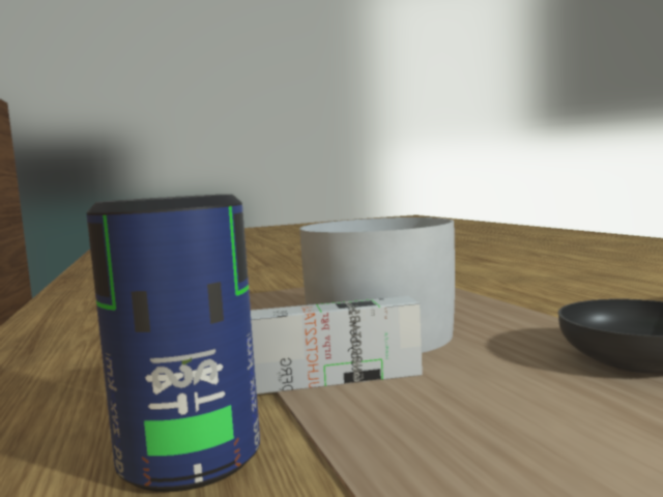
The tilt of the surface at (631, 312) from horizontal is 75 degrees.
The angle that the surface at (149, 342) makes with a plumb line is 0 degrees.
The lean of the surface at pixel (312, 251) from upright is 0 degrees.
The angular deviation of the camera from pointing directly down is 83 degrees.
